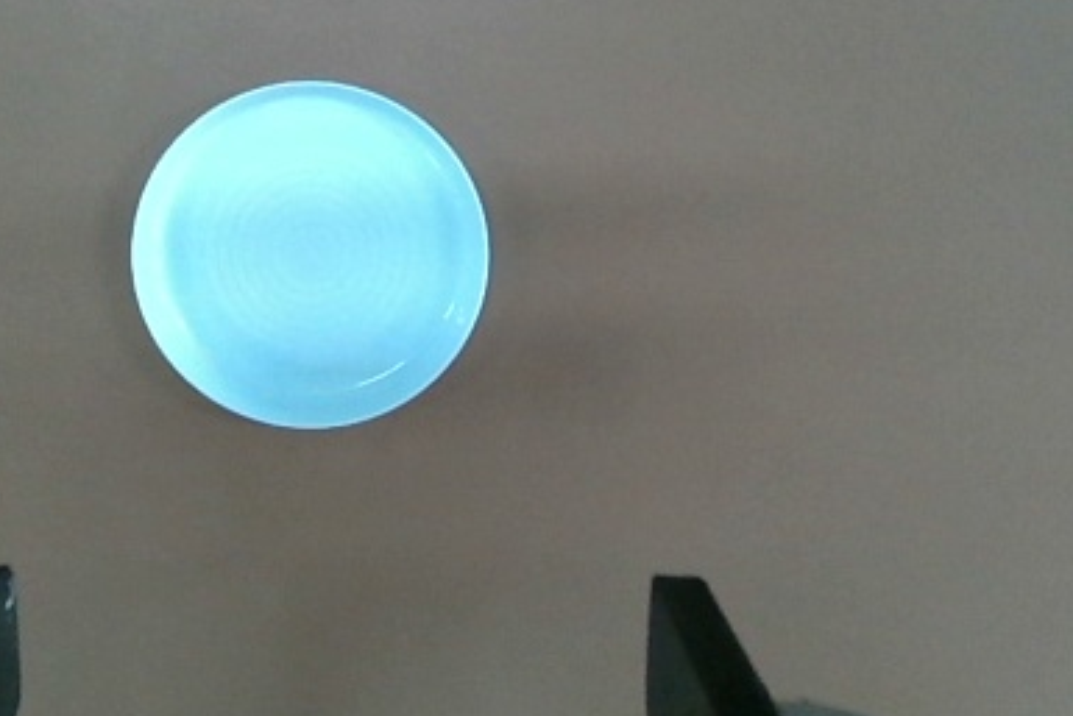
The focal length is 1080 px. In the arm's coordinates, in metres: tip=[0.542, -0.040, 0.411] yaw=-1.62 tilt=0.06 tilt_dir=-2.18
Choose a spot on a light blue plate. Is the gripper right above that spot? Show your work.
Light blue plate: pixel (310, 224)
Where the gripper would land: (347, 207)
Error right in the picture ≈ -0.020 m
Error up in the picture ≈ -0.009 m
Picture right, in the arm's axes = (cos(yaw), sin(yaw)) = (cos(-1.62), sin(-1.62)) = (-0.049, -0.999)
Picture up, in the arm's axes = (-sin(yaw), cos(yaw)) = (0.999, -0.049)
Move = error right × picture right + error up × picture up = -0.020 × (-0.049, -0.999) + (-0.009) × (0.999, -0.049) = (-0.008, 0.020) m
Goal = tip + move = (0.542, -0.040) + (-0.008, 0.020) = (0.534, -0.020) m
Distance to move = √((-0.008)² + 0.020²) = 0.022 m
Lined up (within 0.02 m)? 0.022 ≥ 0.02, so no
